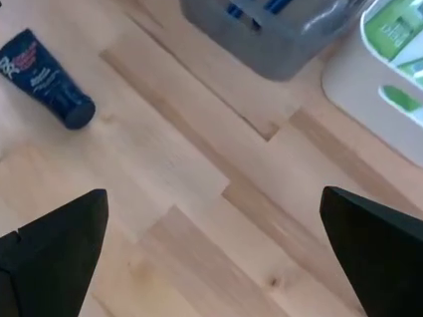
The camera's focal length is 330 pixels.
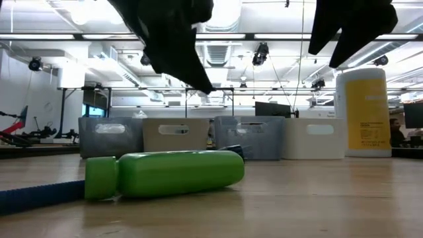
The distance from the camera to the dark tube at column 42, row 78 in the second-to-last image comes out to 25.2 centimeters.
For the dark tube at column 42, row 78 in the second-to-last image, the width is 3.4 centimeters.
